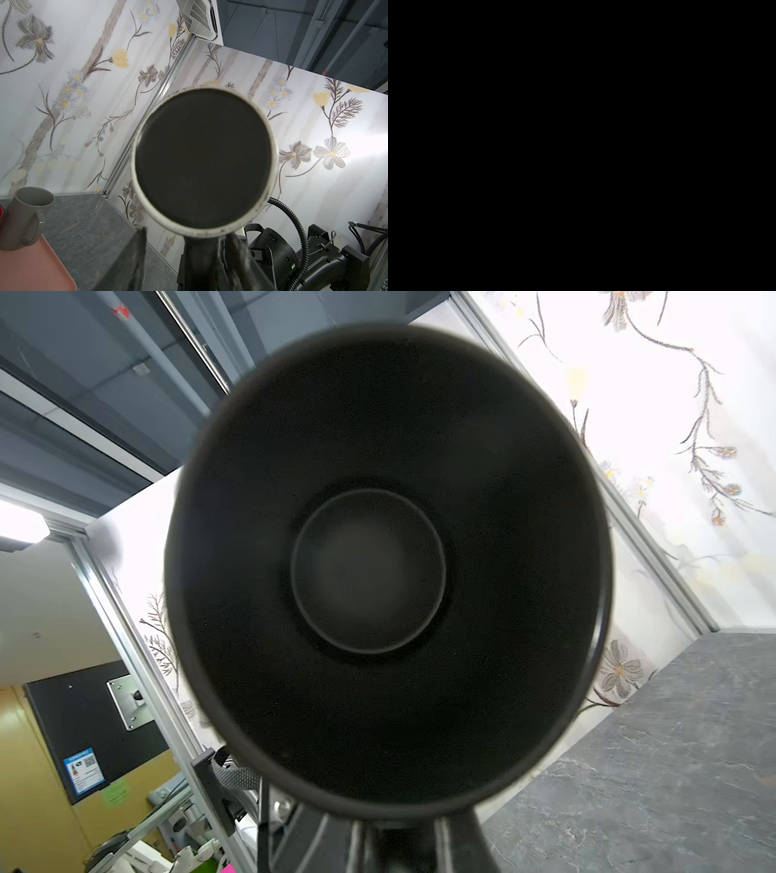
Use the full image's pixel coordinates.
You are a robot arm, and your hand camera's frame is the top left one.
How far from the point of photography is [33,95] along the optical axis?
465 mm

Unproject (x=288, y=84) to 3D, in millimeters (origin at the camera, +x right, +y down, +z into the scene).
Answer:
(411, -251, 729)

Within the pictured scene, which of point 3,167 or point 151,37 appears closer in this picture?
point 3,167

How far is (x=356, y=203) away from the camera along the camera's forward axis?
591 mm

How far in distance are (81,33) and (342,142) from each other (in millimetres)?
982

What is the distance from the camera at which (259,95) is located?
2.471ft

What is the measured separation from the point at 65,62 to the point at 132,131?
42.4cm

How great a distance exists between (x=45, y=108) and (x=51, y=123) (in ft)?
0.176

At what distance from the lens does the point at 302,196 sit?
638mm

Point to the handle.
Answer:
[199, 242]

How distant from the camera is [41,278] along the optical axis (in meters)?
0.351

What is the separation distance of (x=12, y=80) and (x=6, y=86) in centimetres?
2.0

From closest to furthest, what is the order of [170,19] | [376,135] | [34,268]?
[34,268] → [376,135] → [170,19]

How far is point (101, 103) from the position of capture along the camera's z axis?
659 millimetres

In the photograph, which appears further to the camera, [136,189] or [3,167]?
[3,167]

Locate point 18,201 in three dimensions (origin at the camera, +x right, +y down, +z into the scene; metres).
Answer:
(-0.398, 0.119, 0.348)

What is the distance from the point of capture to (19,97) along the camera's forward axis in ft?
1.447

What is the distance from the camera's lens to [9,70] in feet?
1.325
